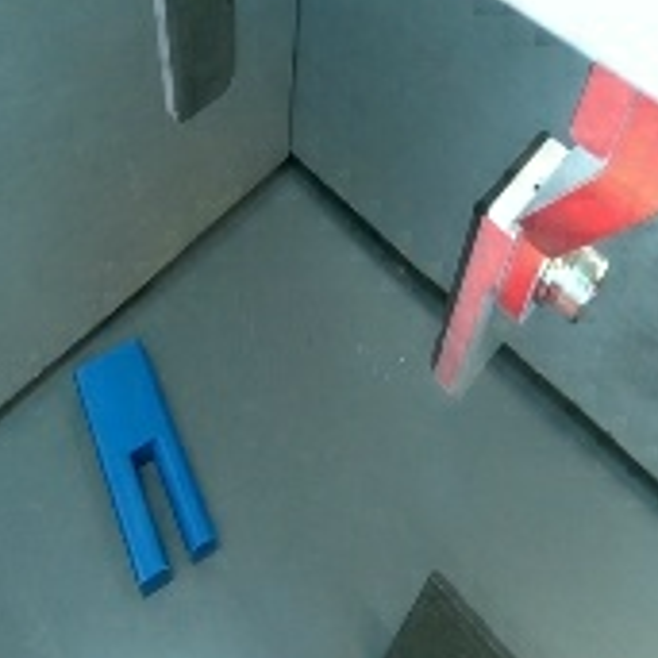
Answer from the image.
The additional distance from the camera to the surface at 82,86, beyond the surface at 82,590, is 5.0cm.
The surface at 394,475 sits 31.7cm from the camera.
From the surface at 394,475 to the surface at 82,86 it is 23.4cm.
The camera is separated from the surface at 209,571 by 28.6cm.
